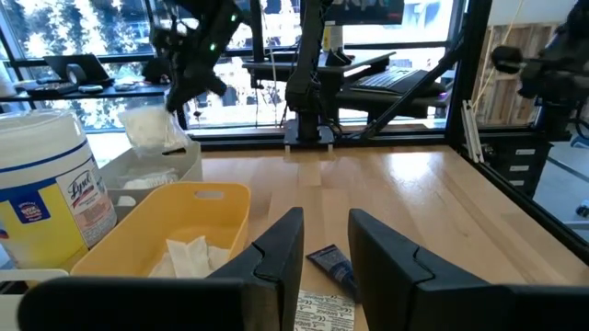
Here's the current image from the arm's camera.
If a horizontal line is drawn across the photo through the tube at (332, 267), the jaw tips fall above it.
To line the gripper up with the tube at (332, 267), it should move 3 cm to the right and 19 cm down.
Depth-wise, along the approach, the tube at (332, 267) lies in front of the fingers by 21 cm.
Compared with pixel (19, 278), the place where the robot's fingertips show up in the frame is higher.
